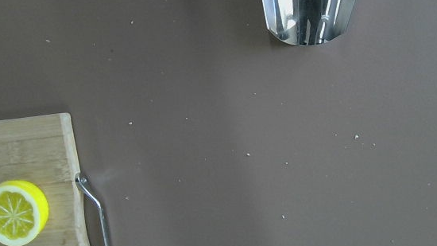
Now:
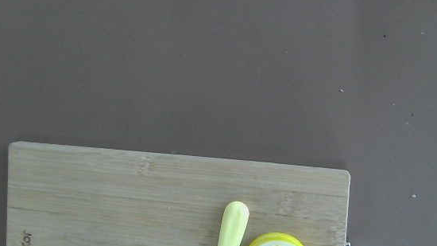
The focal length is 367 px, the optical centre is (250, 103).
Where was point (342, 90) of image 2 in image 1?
[47, 40]
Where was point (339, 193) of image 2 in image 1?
[55, 133]
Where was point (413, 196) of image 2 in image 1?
[130, 123]
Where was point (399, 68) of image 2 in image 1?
[90, 9]
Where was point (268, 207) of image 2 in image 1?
[0, 159]
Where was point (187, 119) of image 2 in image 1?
out of view
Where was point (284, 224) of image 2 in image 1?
[17, 171]
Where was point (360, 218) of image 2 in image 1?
[91, 153]
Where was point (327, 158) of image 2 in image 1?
[51, 105]
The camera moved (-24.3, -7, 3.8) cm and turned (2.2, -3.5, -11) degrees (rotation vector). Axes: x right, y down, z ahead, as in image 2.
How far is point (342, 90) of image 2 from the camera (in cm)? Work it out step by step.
Match in image 1: (47, 40)
Lens distortion: small
With the camera's turn undone = (47, 40) rotated by (-2.2, 3.5, 11) degrees = (90, 22)
Parallax in x = 90 - 342 = -252 px
Pixels from centre = 90 - 250 = -160 px
Depth = (focal length * move right - pixels from centre * move ahead) / parallax = (367 * (-24.3) - (-160) * 3.8) / (-252) = (-8918.1 - (-608)) / (-252) = -8310.1 / (-252) = 33.0 cm
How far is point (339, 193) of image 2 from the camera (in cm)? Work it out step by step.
Match in image 1: (55, 133)
Lens distortion: small
With the camera's turn undone = (55, 133) rotated by (-2.2, 3.5, 11) degrees = (79, 111)
Parallax in x = 79 - 339 = -260 px
Pixels from centre = 79 - 250 = -171 px
Depth = (focal length * move right - pixels from centre * move ahead) / parallax = (367 * (-24.3) - (-171) * 3.8) / (-260) = (-8918.1 - (-649.8)) / (-260) = -8268.3 / (-260) = 31.8 cm
